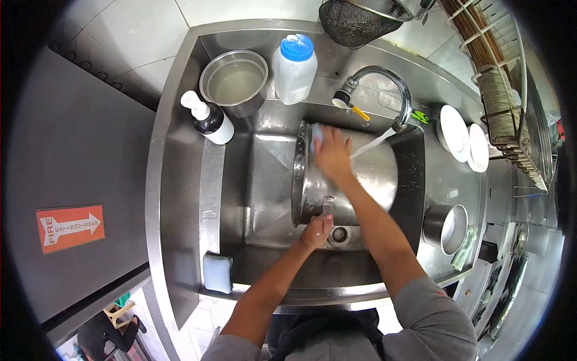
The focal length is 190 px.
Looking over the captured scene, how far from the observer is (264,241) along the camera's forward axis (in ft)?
2.630

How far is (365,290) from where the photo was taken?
40.04 inches

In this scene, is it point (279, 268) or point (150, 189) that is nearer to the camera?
point (150, 189)

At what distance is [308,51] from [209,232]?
1.547 feet

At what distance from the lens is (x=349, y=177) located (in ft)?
1.357

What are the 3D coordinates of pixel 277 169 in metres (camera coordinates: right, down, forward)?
(-0.048, -0.087, 0.825)

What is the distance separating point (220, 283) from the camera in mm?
421

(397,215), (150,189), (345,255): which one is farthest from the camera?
(345,255)

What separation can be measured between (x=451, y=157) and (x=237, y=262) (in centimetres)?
97.0

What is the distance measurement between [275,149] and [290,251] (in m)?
0.489

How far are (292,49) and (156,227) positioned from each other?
1.305 feet

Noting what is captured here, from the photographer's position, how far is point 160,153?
26.6 cm

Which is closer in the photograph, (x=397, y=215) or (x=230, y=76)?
(x=230, y=76)

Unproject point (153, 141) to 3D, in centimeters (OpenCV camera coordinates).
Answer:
(-24.3, -8.5, 26.2)

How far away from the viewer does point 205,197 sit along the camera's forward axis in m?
0.445

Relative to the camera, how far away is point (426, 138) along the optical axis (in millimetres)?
466

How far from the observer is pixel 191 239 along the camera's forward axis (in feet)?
1.366

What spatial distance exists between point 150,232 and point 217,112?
0.878 ft

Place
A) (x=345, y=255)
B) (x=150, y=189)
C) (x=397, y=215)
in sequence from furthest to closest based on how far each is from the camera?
(x=345, y=255), (x=397, y=215), (x=150, y=189)

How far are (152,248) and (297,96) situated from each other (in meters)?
0.459

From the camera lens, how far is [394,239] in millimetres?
307

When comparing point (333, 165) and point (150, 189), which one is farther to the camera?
point (333, 165)

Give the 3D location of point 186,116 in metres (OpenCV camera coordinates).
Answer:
(-0.215, -0.155, 0.329)
